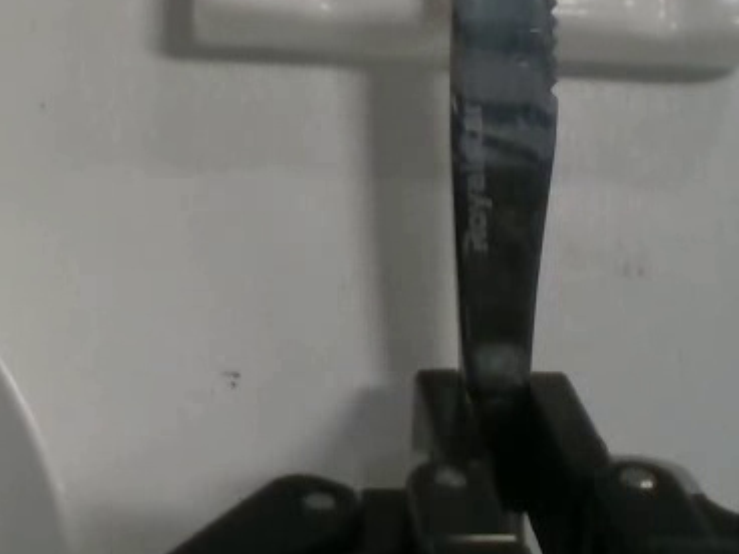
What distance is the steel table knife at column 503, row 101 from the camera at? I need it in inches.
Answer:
roughly 7.4 inches
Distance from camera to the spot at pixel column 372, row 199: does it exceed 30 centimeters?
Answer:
no
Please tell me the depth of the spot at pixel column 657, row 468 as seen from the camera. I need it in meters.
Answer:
roughly 0.146 meters
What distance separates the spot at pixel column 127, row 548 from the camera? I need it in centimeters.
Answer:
roughly 20.1 centimeters
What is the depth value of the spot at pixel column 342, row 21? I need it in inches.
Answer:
roughly 7.8 inches
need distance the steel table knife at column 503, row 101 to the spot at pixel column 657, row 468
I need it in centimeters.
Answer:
roughly 6.6 centimeters
